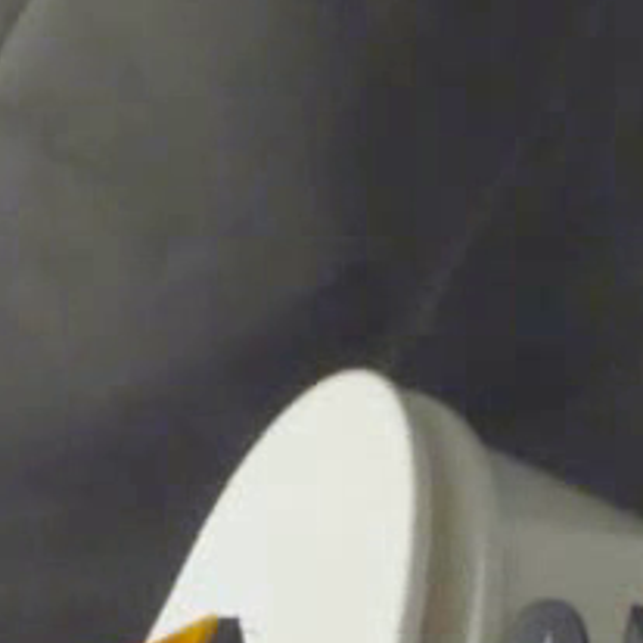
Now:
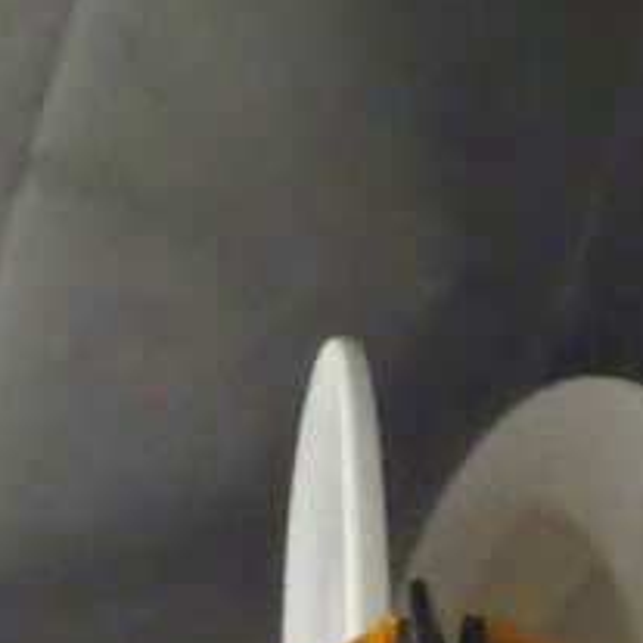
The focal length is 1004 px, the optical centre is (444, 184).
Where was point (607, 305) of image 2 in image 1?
[452, 331]
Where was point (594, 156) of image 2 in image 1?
[473, 185]
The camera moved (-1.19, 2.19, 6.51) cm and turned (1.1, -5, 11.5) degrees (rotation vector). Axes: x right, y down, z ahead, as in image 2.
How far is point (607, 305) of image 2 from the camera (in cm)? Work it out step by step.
Same point in image 1: (452, 331)
Lens distortion: too large to triangulate
Estimated depth: about 58.7 cm
